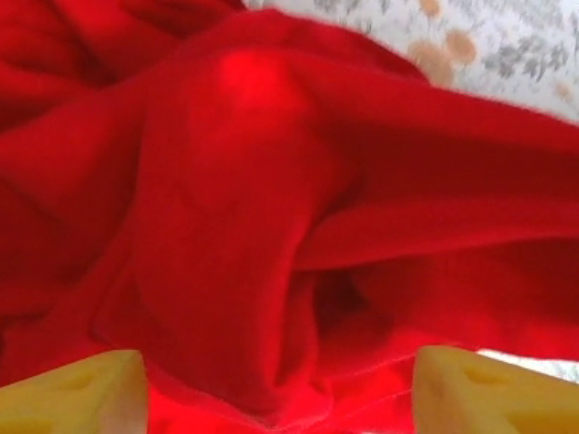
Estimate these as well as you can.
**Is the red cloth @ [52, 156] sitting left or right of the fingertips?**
Left!

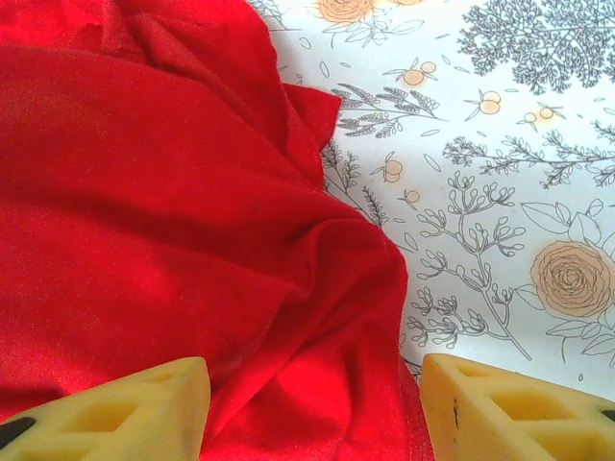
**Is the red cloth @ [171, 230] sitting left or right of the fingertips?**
Left!

